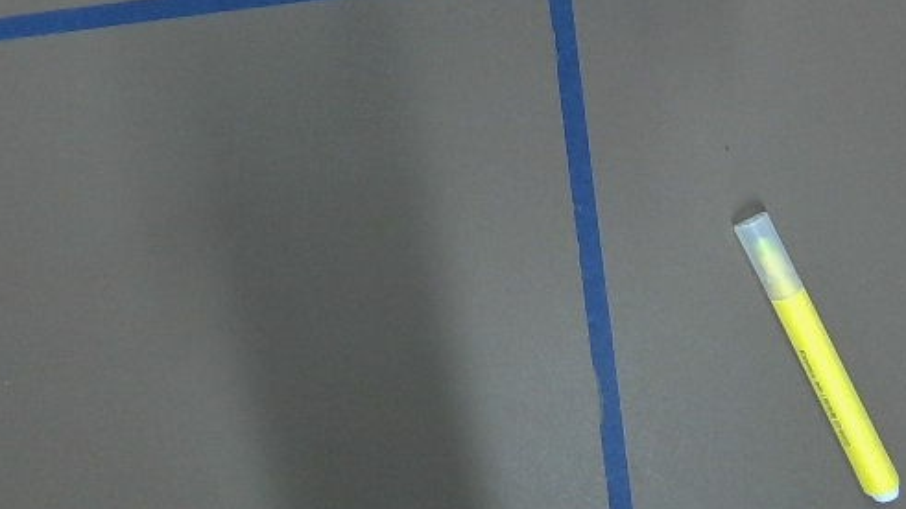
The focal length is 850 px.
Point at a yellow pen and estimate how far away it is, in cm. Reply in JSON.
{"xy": [816, 355], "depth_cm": 36.5}
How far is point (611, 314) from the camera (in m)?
0.375
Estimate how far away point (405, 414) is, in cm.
37.7
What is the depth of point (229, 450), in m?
0.379
